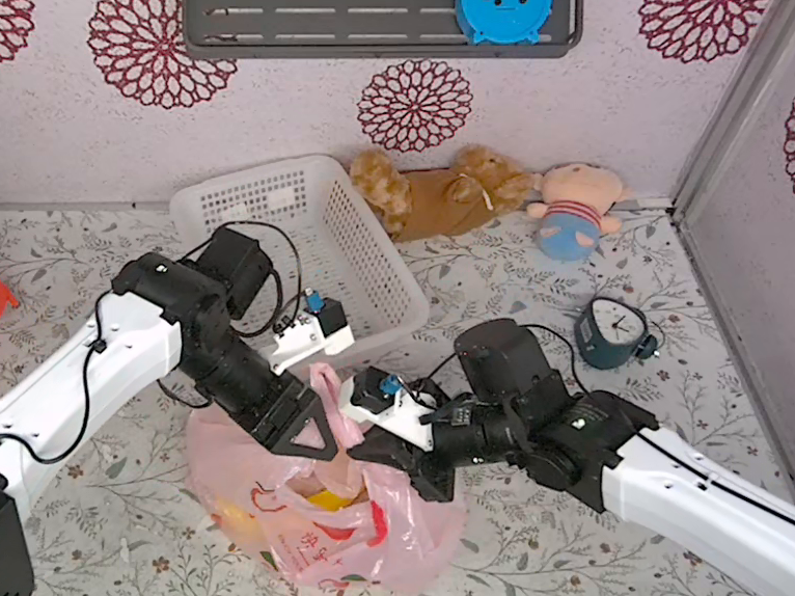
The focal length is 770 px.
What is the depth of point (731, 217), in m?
1.187
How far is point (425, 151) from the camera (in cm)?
121.3
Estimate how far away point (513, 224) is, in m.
1.214
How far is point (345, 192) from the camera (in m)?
1.131
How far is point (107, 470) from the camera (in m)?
0.951
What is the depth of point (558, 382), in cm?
63.7
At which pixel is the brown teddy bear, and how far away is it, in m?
(467, 196), 1.091 m
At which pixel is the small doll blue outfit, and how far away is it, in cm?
(575, 209), 114.2 cm
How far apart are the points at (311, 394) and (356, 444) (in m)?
0.091
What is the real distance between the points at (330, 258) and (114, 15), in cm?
45.5
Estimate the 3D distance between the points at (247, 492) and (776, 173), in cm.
84.9
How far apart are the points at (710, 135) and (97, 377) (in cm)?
104.1
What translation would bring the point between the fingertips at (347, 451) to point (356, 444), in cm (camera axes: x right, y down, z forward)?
0.7, -1.1, -2.1
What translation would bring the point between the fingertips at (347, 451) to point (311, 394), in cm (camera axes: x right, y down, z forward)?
-3.8, -6.8, -7.5
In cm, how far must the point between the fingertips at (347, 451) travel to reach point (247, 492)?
11.1
